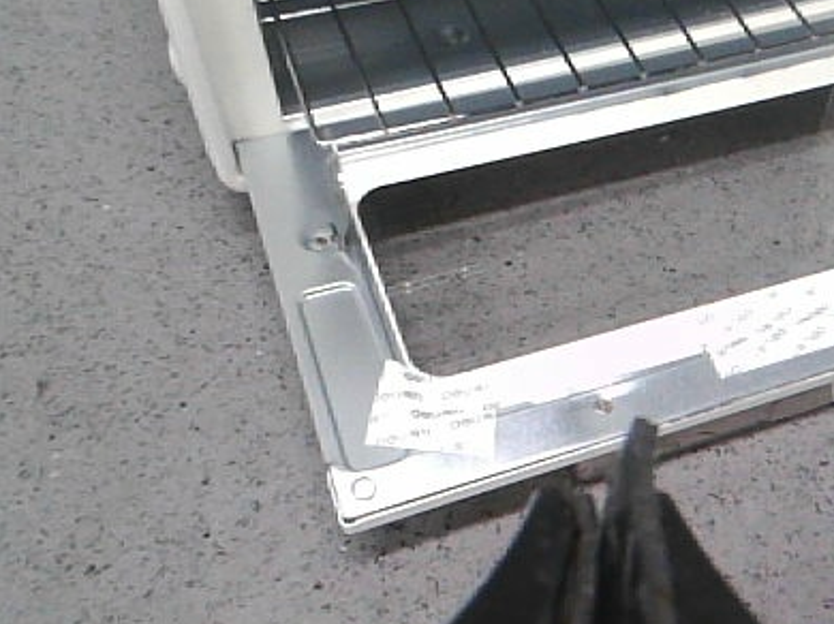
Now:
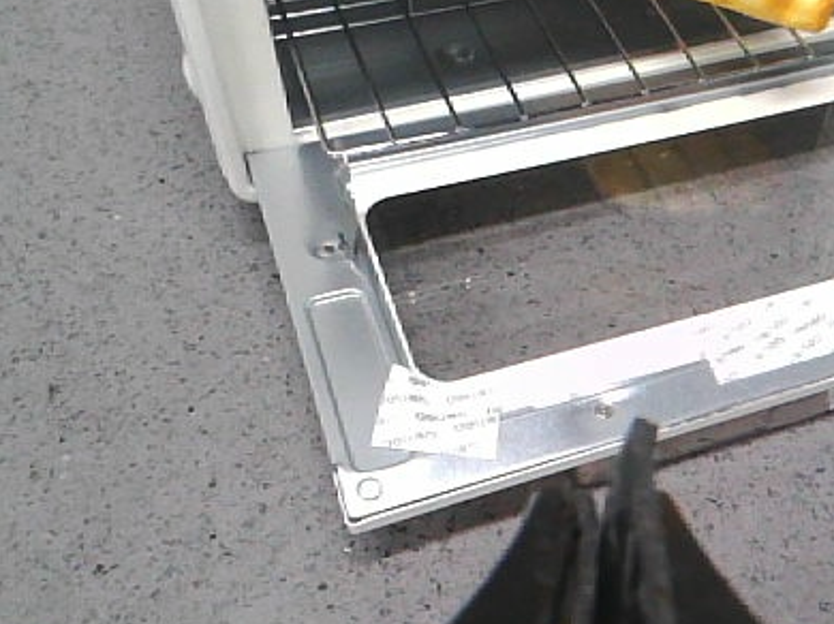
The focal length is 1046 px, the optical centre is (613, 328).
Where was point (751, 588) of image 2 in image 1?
[754, 585]
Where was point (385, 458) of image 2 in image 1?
[380, 457]
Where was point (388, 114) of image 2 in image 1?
[378, 100]
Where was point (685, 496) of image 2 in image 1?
[686, 491]
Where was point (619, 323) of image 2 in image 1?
[618, 314]
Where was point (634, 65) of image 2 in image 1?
[632, 46]
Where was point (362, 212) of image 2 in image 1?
[354, 202]
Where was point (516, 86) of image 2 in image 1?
[510, 70]
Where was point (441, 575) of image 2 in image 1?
[439, 574]
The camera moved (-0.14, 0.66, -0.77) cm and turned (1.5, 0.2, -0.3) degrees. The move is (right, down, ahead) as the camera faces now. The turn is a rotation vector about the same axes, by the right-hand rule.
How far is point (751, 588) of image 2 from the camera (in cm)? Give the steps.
In image 1: (754, 585)
Lens distortion: small
With the camera's turn undone = (754, 585) rotated by (-1.5, -0.2, 0.3) degrees = (750, 615)
Disparity in y = 615 - 588 = 27 px
Pixels from centre = 615 - 328 = 287 px
Depth = (focal length * move down - pixels from centre * move ahead) / disparity = (1046 * 0.66 - 287 * (-0.77)) / 27 = (690.36 - (-220.99)) / 27 = 911.35 / 27 = 33.8 cm
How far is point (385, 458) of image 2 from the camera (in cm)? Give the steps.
In image 1: (380, 457)
Lens distortion: small
With the camera's turn undone = (380, 457) rotated by (-1.5, -0.2, 0.3) degrees = (375, 484)
Disparity in y = 484 - 458 = 26 px
Pixels from centre = 484 - 328 = 156 px
Depth = (focal length * move down - pixels from centre * move ahead) / disparity = (1046 * 0.66 - 156 * (-0.77)) / 26 = (690.36 - (-120.12)) / 26 = 810.48 / 26 = 31.2 cm
